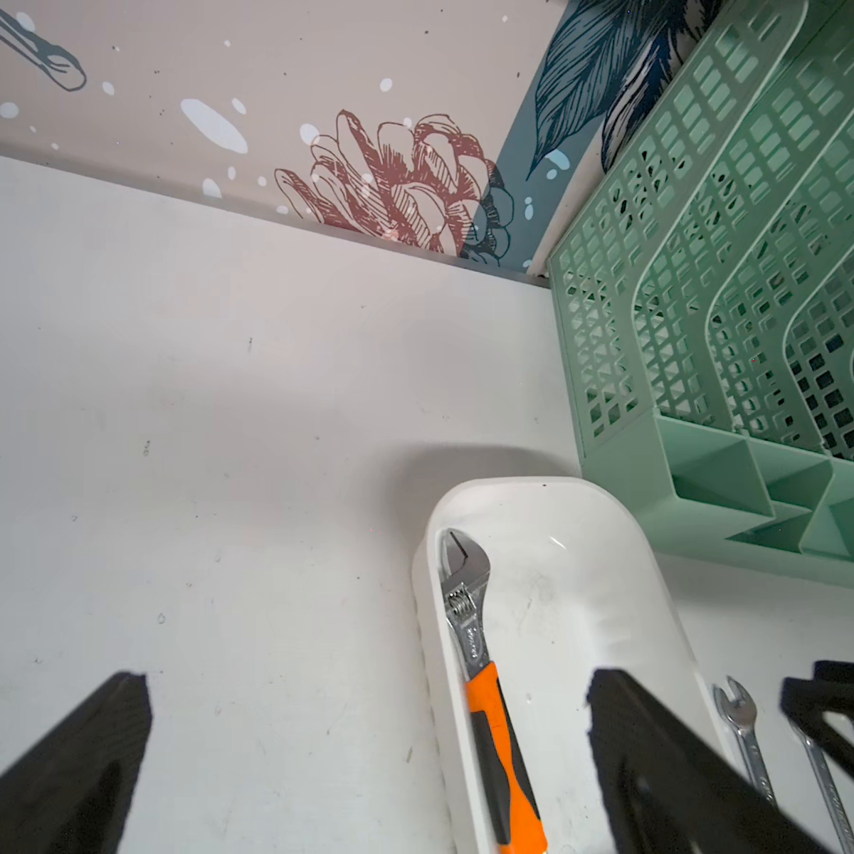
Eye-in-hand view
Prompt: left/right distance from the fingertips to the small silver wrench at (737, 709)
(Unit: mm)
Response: right 273

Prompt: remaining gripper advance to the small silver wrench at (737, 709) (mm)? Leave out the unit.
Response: 163

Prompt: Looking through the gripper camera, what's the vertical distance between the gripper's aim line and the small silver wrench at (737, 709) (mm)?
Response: down 255

